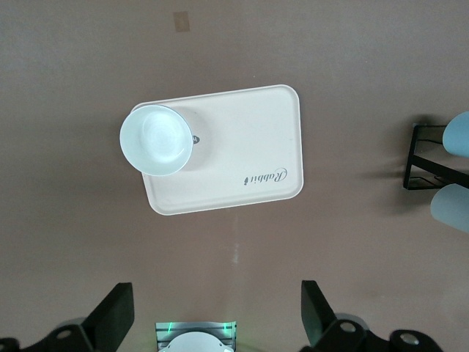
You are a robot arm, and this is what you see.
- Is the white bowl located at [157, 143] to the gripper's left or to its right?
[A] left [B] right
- A
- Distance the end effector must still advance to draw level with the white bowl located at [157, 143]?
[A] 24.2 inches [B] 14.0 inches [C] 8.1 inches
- B
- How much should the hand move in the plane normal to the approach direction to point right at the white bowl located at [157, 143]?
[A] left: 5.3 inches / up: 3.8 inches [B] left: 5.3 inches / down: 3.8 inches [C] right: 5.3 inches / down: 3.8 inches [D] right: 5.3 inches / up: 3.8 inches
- A
